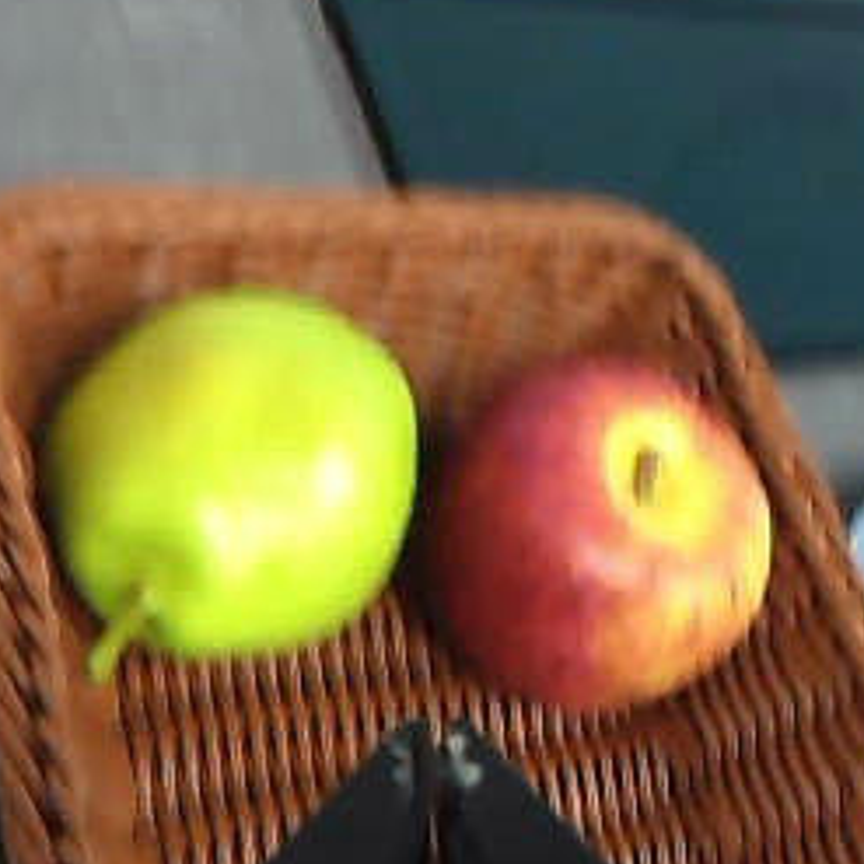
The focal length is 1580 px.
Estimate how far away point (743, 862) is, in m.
0.359
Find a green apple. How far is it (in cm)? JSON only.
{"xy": [225, 459], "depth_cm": 29.2}
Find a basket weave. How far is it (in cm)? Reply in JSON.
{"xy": [771, 802], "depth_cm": 35.8}
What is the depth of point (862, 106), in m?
0.566
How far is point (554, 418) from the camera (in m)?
0.328
